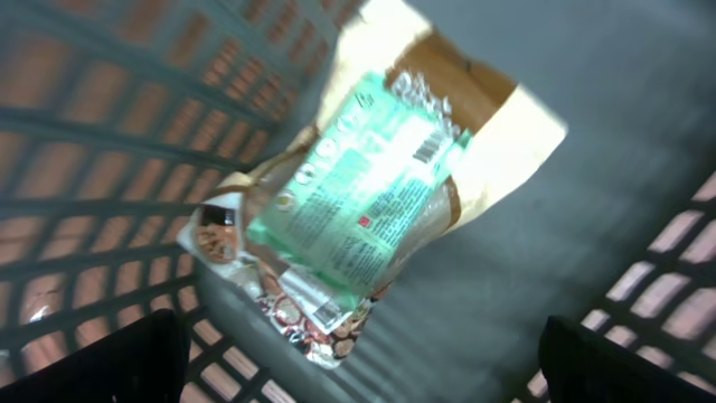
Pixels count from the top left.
Query: Can you see if the mint-green packet at <333, 223> is left of the fingertips?
Result: Yep.
Query: How much approach distance remains between the fingertips and the mint-green packet at <333, 223>? Measure in centimeters.
Result: Around 10.6 cm to go.
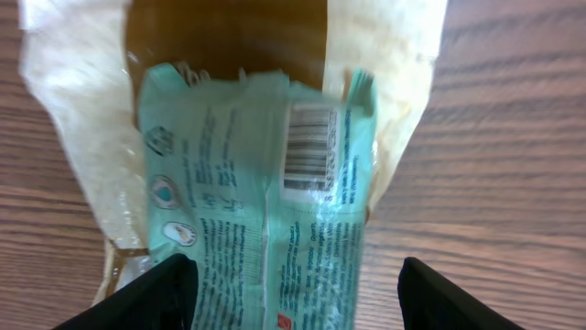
Query: How much approach distance remains between the fingertips and the green wipes packet at <259, 146>? Measure in centimeters.
Result: Around 1.6 cm to go.
